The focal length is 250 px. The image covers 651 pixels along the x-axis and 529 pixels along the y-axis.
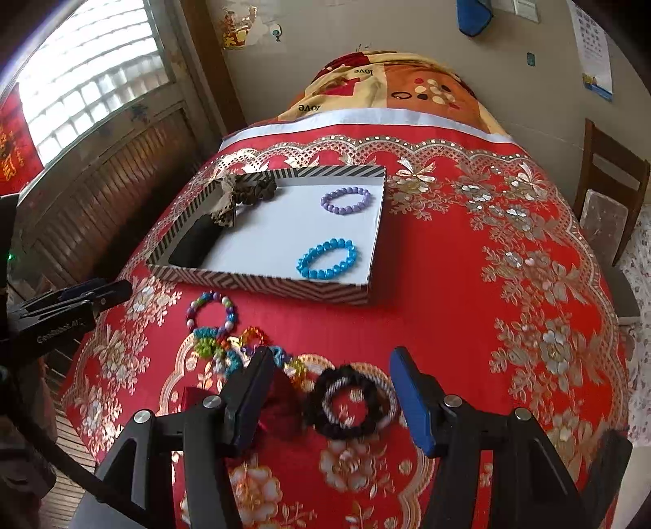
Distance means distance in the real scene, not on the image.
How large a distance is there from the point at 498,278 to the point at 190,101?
92.3 cm

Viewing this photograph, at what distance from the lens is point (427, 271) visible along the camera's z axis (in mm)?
259

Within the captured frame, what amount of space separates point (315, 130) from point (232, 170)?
0.660ft

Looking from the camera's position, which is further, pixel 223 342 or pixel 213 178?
pixel 213 178

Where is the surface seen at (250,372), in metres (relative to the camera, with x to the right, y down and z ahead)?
(-0.031, 0.033, 0.093)

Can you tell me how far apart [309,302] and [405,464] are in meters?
0.18

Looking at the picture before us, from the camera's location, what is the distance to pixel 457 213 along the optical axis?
1.001 ft

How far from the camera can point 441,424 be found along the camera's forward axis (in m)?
0.07

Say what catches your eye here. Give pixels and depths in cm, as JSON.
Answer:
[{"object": "black-and-white scrunchie", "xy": [350, 429], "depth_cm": 16.5}]

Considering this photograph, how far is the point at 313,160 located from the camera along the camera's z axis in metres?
0.43

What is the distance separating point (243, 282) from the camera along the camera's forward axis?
0.26 metres

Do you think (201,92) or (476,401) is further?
(201,92)

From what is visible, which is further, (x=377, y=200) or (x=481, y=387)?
(x=377, y=200)

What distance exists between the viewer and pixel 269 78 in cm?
62.1

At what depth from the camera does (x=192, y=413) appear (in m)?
0.07

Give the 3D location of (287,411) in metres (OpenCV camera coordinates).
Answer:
(-0.032, 0.100, 0.187)

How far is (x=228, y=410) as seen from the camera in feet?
0.24

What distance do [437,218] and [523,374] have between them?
223mm
